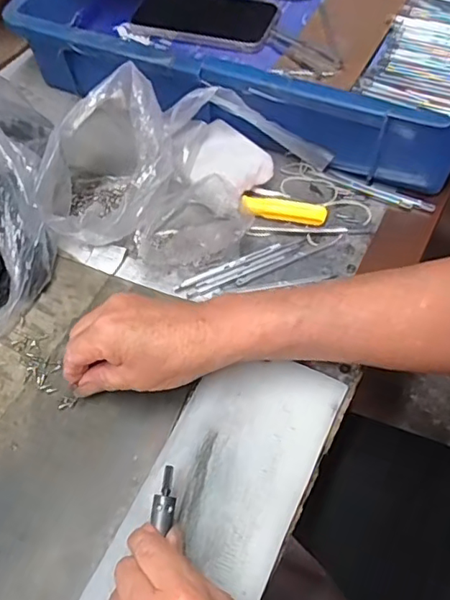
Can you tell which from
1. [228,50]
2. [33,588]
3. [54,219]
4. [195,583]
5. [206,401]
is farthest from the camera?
[228,50]

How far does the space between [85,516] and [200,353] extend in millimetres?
131

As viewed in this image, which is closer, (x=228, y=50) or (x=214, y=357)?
(x=214, y=357)

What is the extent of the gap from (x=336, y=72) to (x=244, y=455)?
37.6cm

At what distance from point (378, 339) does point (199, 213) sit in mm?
192

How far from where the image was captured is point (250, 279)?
441 millimetres

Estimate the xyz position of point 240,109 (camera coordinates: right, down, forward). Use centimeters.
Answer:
(0.9, -14.8, 47.3)

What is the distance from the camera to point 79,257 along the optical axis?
45.7 centimetres

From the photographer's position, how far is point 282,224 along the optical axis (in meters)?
0.469

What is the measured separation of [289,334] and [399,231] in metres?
0.180

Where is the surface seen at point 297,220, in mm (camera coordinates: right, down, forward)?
(55, -60, 467)

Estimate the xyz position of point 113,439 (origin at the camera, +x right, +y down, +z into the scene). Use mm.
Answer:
(-78, 98, 365)

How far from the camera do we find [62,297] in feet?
1.418

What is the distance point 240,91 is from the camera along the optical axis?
464 mm

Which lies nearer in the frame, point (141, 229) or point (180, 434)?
point (180, 434)

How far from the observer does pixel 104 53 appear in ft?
1.612

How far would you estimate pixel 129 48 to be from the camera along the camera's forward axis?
48.4 cm

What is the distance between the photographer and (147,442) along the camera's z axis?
36.1 cm

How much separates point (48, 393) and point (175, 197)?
176 millimetres

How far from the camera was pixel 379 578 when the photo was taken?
43.8 centimetres

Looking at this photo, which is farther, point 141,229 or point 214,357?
point 141,229

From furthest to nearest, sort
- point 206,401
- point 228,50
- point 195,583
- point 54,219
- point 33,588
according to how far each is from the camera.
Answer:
point 228,50, point 54,219, point 206,401, point 33,588, point 195,583

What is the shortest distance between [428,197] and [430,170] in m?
0.021
